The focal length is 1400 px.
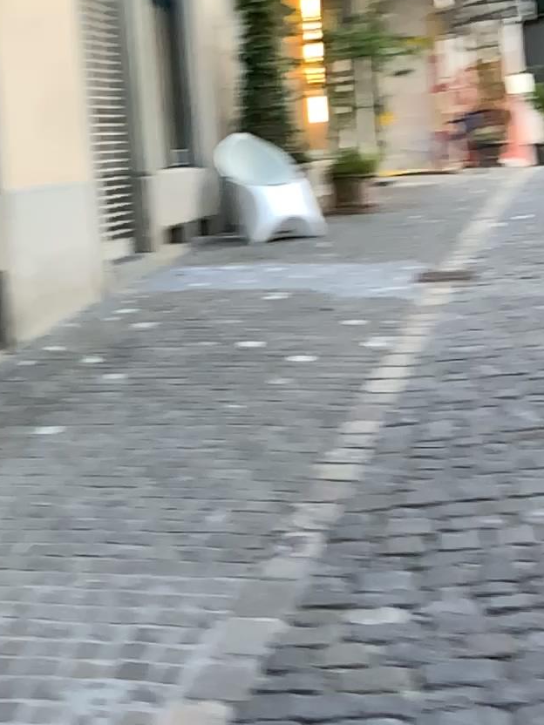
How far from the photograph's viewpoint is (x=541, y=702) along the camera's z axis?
9.78ft

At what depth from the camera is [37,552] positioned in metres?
4.11

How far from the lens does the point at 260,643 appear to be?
342 centimetres

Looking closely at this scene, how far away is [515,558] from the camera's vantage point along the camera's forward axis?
3.80 metres

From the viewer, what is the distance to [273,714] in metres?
3.06

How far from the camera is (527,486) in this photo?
14.3 feet

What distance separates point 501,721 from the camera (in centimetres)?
291

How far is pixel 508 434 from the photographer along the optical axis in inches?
194
